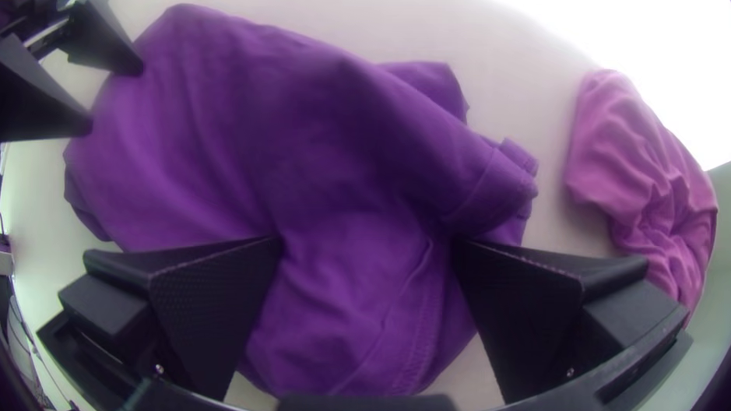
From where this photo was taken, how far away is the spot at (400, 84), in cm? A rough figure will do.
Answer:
about 7 cm
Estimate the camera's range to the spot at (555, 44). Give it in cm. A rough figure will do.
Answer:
about 16 cm
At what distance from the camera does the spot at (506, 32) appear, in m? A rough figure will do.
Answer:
about 0.16 m
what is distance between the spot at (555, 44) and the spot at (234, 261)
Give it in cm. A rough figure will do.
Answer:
about 27 cm
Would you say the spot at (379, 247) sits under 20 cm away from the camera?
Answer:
yes
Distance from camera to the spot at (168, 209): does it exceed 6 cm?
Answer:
yes
